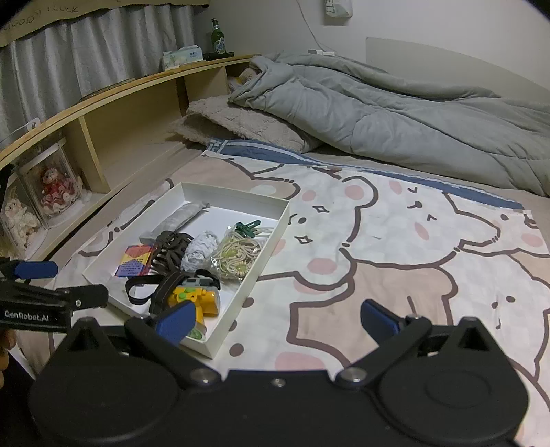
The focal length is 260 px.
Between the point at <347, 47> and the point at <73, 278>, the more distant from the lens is the point at <347, 47>.
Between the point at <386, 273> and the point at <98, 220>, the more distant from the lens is the point at <98, 220>.
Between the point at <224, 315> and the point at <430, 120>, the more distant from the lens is the point at <430, 120>.
